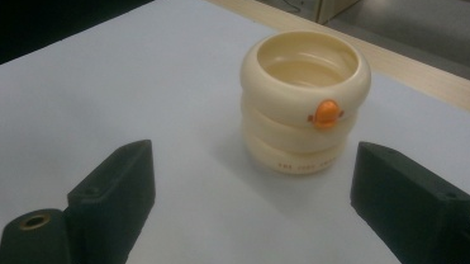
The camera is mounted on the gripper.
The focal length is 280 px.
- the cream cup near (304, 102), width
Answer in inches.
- Probably around 3.7 in.
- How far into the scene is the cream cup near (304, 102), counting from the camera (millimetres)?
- The depth is 194 mm.
